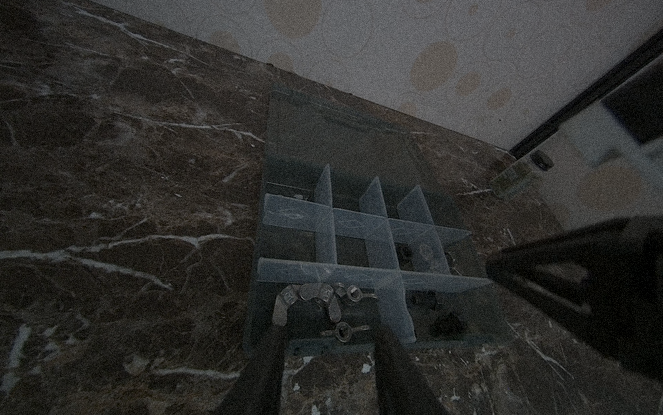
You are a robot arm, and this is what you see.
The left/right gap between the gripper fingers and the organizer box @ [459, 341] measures 5.4 inches to the right.
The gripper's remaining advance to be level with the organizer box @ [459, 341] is 3.7 inches.
